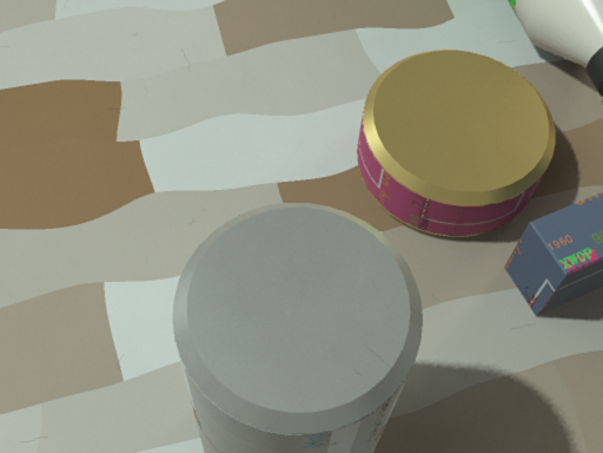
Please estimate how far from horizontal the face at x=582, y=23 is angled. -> approximately 59 degrees
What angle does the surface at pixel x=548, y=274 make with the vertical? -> approximately 0 degrees
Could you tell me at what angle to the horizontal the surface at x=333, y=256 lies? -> approximately 0 degrees
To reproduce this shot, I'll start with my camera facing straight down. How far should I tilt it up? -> approximately 30 degrees
